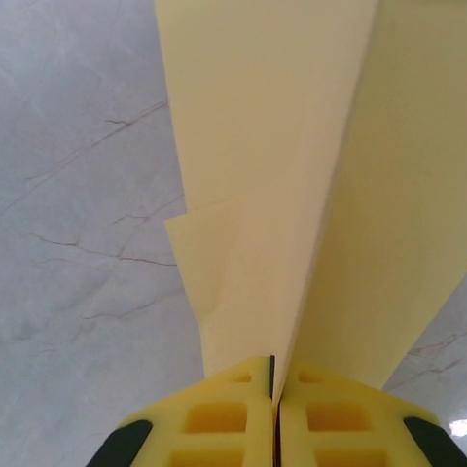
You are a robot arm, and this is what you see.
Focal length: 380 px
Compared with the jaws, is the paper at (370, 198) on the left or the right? I'm going with right.
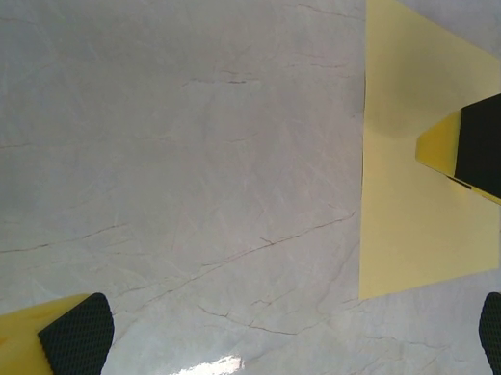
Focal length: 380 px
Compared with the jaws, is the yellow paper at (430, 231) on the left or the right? I'm going with right.
